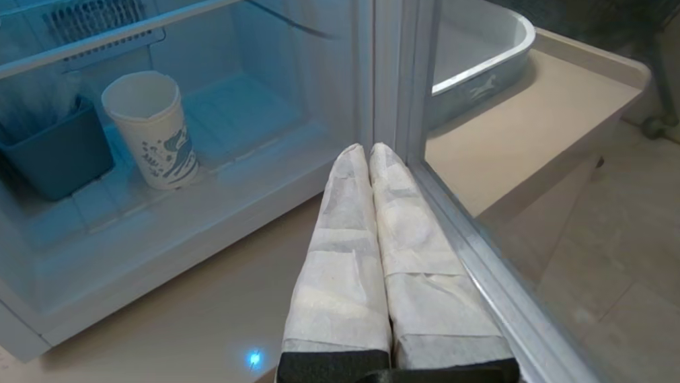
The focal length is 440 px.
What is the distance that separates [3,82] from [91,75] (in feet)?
0.293

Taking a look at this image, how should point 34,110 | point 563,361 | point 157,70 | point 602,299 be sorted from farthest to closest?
1. point 602,299
2. point 157,70
3. point 34,110
4. point 563,361

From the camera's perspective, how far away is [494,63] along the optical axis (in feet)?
1.990

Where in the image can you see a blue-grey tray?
[484, 62]

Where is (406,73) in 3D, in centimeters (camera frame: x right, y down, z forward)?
(5.3, -9.4, 35.2)

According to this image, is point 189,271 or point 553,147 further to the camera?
point 553,147

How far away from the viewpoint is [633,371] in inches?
50.22

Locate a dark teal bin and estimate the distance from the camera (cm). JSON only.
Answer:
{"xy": [58, 153], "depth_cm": 41.4}

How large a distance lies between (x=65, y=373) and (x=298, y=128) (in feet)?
1.063

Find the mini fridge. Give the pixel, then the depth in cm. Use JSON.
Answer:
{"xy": [100, 272], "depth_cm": 37.8}

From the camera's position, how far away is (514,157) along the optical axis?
0.549m

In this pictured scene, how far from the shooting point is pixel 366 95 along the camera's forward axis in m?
0.390

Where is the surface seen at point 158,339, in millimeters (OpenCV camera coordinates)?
(-160, 130, 385)

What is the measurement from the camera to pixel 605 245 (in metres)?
1.578

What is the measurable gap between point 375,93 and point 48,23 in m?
0.321

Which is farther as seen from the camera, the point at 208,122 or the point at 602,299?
the point at 602,299

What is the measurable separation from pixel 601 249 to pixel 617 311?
0.795 feet

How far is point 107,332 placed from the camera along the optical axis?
0.391m

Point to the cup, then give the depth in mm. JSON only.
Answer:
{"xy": [151, 130], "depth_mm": 375}

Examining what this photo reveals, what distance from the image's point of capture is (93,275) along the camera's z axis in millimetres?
376

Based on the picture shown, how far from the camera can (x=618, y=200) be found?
5.617 feet
